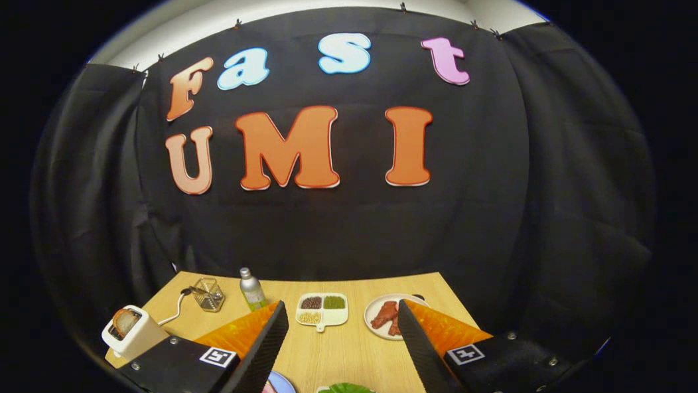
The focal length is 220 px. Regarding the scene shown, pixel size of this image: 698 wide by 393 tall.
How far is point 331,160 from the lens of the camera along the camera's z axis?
2.270 ft

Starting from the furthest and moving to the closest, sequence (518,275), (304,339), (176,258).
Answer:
(176,258)
(518,275)
(304,339)

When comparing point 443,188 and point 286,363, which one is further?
point 443,188

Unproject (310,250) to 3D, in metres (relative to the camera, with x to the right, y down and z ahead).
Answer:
(-0.147, 0.233, 0.791)

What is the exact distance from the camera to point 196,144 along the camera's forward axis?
0.706 m

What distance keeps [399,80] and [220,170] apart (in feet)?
2.435

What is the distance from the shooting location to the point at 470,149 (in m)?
0.667

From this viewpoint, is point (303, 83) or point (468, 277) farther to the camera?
point (468, 277)

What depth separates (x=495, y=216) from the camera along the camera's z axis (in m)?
0.712

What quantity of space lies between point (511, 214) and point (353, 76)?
2.742 ft

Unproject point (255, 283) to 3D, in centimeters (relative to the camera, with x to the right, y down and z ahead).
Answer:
(-26.1, 27.2, 52.1)

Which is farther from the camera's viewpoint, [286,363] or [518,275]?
[518,275]

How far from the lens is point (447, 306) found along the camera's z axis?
1.773 ft

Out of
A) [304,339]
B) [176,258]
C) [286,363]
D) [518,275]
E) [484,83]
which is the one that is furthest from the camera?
[176,258]

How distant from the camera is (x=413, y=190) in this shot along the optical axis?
0.705 metres

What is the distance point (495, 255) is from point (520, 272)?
213 millimetres

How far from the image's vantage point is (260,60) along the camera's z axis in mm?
615

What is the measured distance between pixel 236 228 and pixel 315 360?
2.121 feet

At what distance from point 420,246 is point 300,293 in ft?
1.565

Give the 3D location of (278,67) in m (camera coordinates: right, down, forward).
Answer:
(-0.245, -0.540, 0.621)

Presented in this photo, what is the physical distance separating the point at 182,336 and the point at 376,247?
0.773 m

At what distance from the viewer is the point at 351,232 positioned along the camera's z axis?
75.7 cm

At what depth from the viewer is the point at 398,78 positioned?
2.044ft
